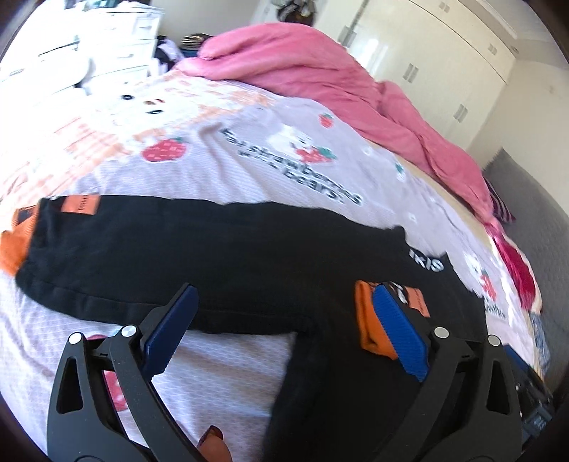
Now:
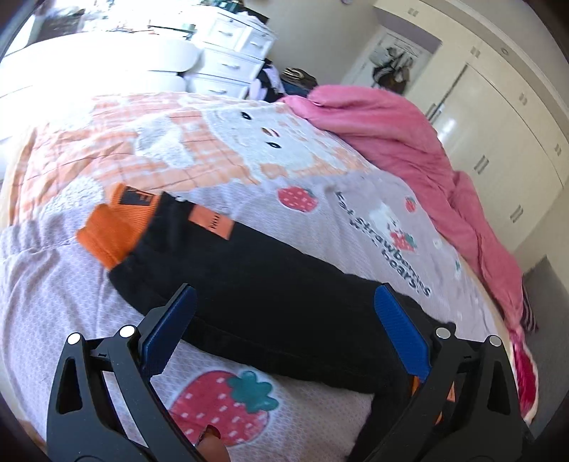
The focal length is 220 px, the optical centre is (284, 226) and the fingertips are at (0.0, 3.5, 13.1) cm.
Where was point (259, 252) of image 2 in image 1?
[121, 214]
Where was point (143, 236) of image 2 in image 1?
[30, 240]
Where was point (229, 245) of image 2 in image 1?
[95, 219]
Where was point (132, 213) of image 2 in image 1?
[24, 227]
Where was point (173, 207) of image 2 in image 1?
[47, 207]
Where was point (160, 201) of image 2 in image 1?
[39, 207]
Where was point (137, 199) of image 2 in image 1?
[26, 214]
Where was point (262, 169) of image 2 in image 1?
[137, 138]
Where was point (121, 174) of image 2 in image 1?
[20, 201]
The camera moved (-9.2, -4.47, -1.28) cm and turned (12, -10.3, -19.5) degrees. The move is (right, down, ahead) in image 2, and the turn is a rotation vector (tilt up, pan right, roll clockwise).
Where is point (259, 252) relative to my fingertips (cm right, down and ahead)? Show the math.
In image 1: (121, 214)
Lens distortion: too large to triangulate
Depth by eye ≈ 20.6 cm
Right of the camera = (x − centre x) × depth ÷ focal length = (259 − 284) × 20.6 ÷ 220 = -2.3 cm
Down from the camera = (y − centre y) × depth ÷ focal length = (252 − 226) × 20.6 ÷ 220 = 2.4 cm
From the fingertips = (right, down, depth) − fingertips = (-2.3, 2.4, 20.6) − (0.0, 3.5, 13.1) = (-2.3, -1.1, 7.5) cm
Between the fingers? no
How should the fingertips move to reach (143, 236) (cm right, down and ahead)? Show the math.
In image 1: (30, 240)
Lens distortion: too large to triangulate
Depth by eye ≈ 14.7 cm
Right of the camera ≈ -11.1 cm
Down from the camera ≈ 0.7 cm
From the fingertips = (right, down, depth) − fingertips = (-11.1, 0.7, 14.7) − (0.0, 3.5, 13.1) = (-11.1, -2.8, 1.6) cm
Between the fingers? no
